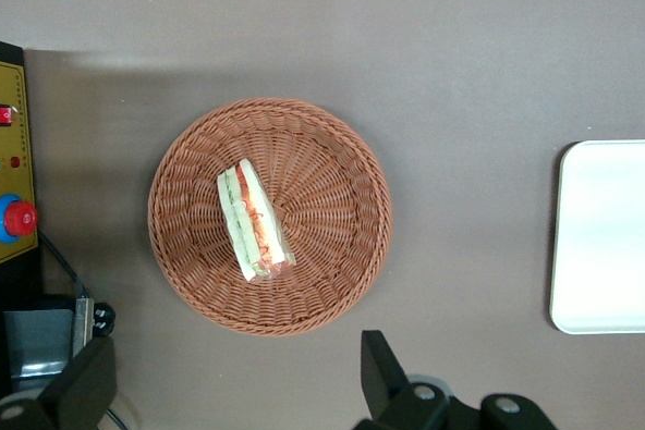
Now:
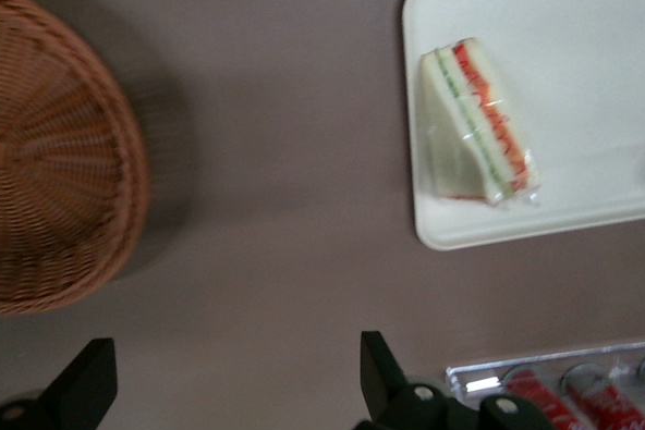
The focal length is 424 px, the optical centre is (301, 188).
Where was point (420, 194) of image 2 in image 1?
[555, 287]
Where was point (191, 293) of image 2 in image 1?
hidden
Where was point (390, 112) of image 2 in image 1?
[541, 226]
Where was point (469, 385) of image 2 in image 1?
out of view
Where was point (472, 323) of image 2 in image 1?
[584, 403]
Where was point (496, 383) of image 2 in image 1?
out of view
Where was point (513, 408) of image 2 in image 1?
on the gripper
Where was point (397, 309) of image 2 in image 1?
[524, 380]
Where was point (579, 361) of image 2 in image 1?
out of view
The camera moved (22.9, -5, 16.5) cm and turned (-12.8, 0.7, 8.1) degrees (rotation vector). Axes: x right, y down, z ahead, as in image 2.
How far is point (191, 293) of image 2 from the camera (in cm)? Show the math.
Match in image 1: hidden, so can't triangulate
Depth: about 45.9 cm
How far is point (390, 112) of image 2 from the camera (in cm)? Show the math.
Match in image 1: (541, 226)
Lens distortion: small
With the camera's turn undone = (541, 226) rotated by (12.8, -0.7, -8.1) degrees = (534, 97)
Disparity in x = 534 - 390 = 144 px
Pixels from centre = 534 - 301 = 233 px
Depth = (focal length * move right - pixels from centre * move ahead) / disparity = (424 * 22.9 - 233 * 16.5) / 144 = (9709.6 - 3844.5) / 144 = 5865.1 / 144 = 40.7 cm
